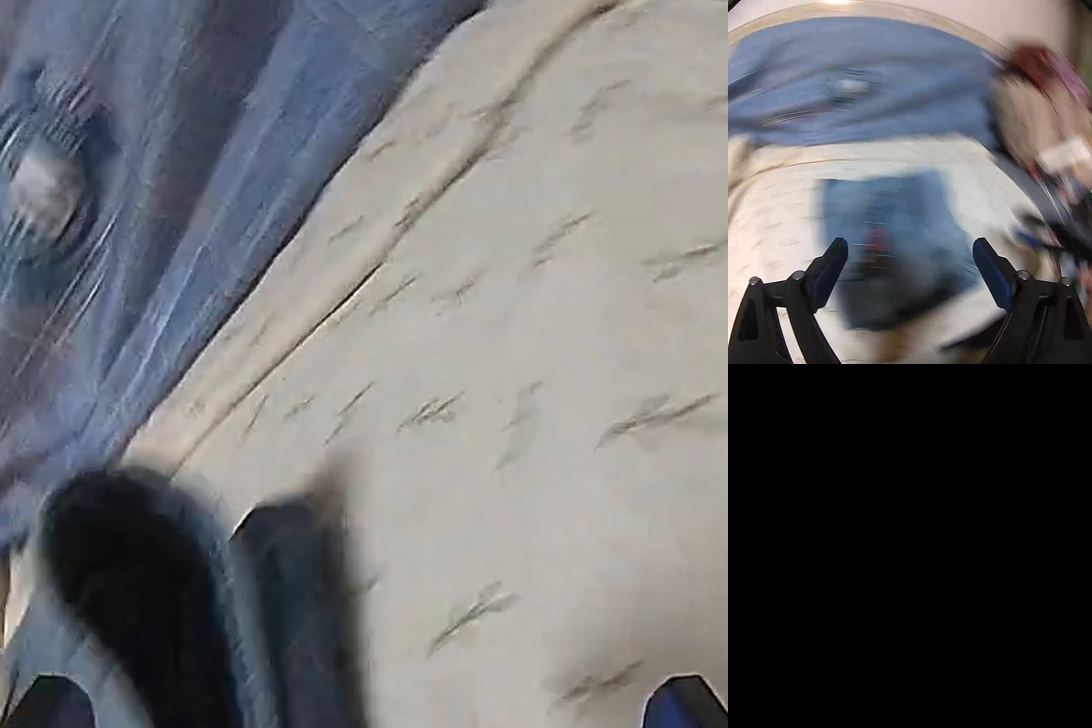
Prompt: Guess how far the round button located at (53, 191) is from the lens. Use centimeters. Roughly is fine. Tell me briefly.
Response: 57 cm.

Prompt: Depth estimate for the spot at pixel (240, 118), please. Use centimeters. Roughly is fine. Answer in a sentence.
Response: The depth is 51 cm.

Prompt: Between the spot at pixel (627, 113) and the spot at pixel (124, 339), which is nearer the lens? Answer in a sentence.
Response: That's the spot at pixel (627, 113).

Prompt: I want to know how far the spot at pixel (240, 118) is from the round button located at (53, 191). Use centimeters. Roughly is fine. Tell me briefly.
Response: Estimated: 15 cm.

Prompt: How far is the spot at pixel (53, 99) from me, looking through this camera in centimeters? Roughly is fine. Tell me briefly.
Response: 55 cm from the camera.

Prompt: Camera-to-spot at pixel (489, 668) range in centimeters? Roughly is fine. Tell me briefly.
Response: Approximately 21 cm.

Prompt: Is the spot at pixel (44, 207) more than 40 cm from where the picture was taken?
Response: Yes

